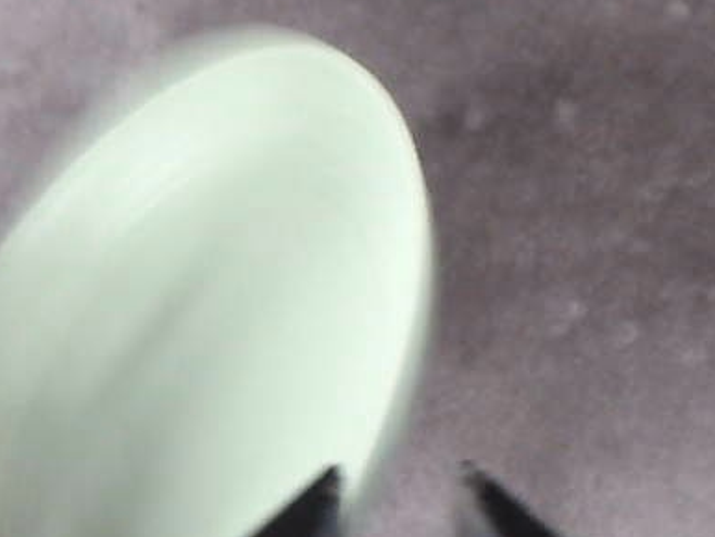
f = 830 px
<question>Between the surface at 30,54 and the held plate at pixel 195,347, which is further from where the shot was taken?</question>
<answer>surface at 30,54</answer>
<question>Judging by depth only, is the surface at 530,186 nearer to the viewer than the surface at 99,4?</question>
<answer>yes</answer>
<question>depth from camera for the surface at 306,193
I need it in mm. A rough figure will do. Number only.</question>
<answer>252</answer>
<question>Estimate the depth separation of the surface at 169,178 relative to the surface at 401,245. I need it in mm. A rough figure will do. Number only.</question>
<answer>73</answer>
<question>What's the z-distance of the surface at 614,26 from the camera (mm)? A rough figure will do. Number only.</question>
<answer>338</answer>
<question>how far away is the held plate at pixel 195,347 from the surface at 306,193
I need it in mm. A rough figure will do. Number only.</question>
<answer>60</answer>
